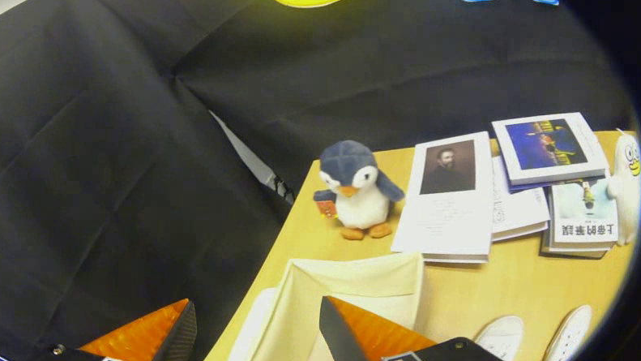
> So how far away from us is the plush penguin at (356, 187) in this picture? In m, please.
0.424 m
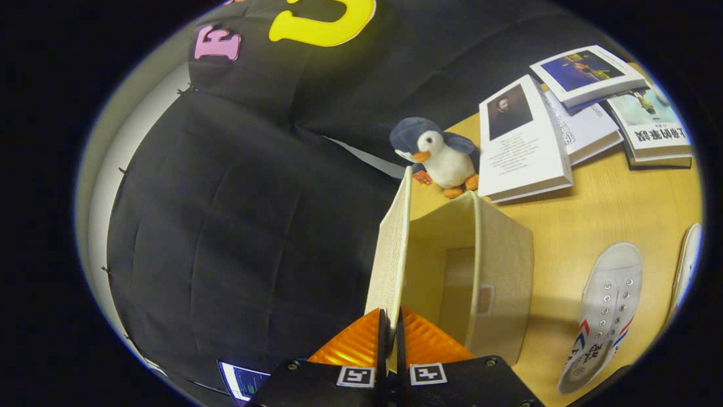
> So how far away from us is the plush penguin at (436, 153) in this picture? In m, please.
0.380 m
